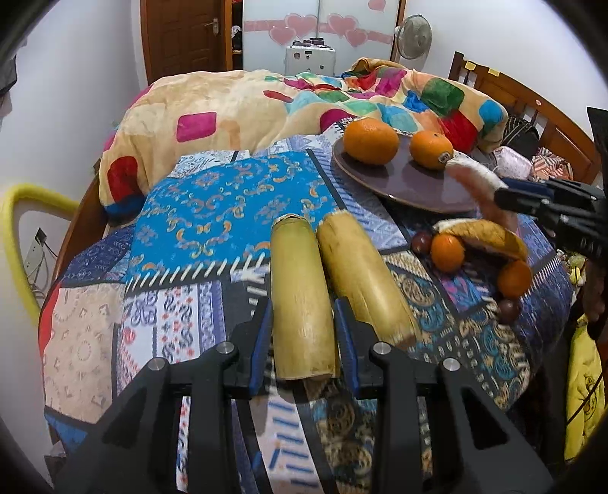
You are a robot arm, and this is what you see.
**the depth at the stalk at [300, 304]?**
The estimated depth of the stalk at [300, 304] from the camera is 11.7 cm.

**Going by depth from the camera, is the point at [290, 135] the nearer one relative to the point at [336, 311]?**
No

**How far apart, point to point, are the stalk at [300, 304] and the point at [181, 209]?**
The stalk at [300, 304] and the point at [181, 209] are 17.2 cm apart.

**Am I right that the point at [161, 153] is closer to the camera than the point at [287, 341], or not?**
No

**Is the camera more than 30 cm away from the point at [283, 392]?**
No

**What's the spatial distance between the point at [336, 311] and the point at [283, 392]?**
Between the point at [336, 311] and the point at [283, 392], the distance is 5.9 cm.

**From where the camera sits, does the point at [181, 209] lie nearer than the point at [339, 111]?**
Yes

**Compute the norm of the vector from the point at [161, 153] to the point at [287, 341].**
The segment joining the point at [161, 153] and the point at [287, 341] has a length of 50.4 cm.

